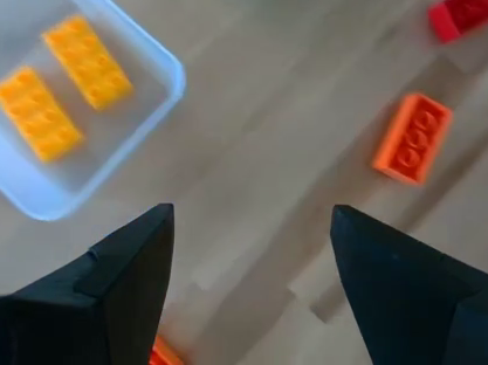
gripper move toward the yellow studded block at (x=28, y=103) = left: 14.8 cm, up: 0.1 cm, forward: 16.4 cm
the orange block at (x=421, y=123) range from camera = 29.5 cm
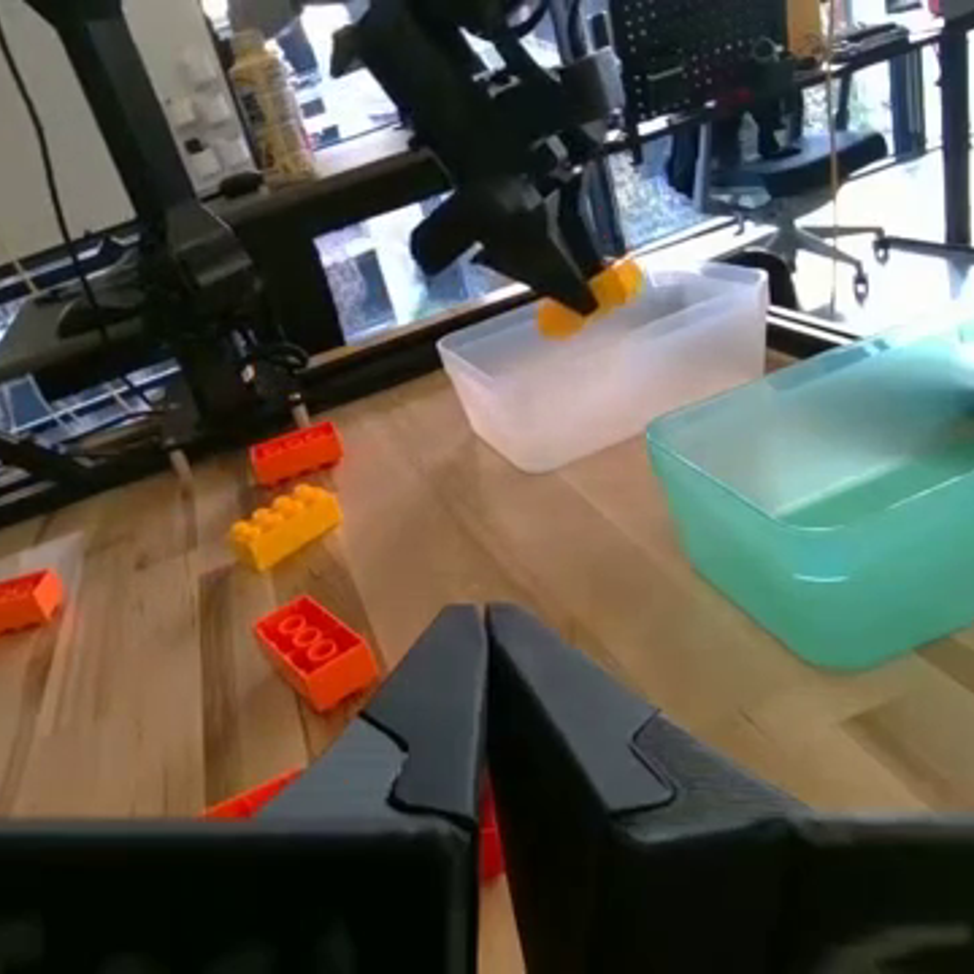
the teal bin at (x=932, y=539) range from camera = 29.2 cm
